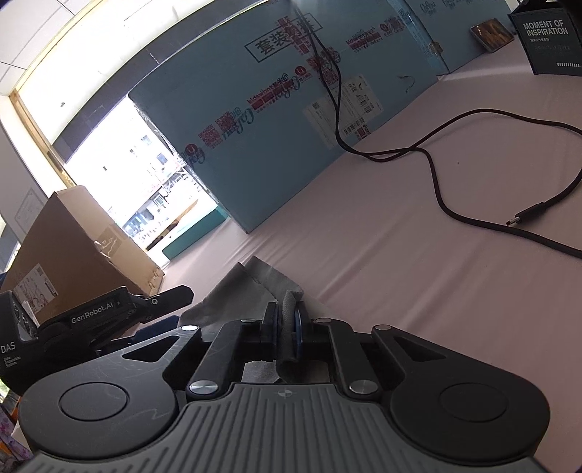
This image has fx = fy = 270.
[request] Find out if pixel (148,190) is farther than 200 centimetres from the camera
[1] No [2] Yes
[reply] 2
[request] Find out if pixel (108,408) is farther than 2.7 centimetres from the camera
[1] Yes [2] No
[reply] 1
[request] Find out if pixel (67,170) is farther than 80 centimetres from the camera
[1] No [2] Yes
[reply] 2
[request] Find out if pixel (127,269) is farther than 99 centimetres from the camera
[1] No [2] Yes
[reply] 1
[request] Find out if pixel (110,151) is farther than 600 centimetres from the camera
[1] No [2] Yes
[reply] 1
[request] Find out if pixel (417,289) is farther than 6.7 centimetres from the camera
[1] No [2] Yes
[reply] 2
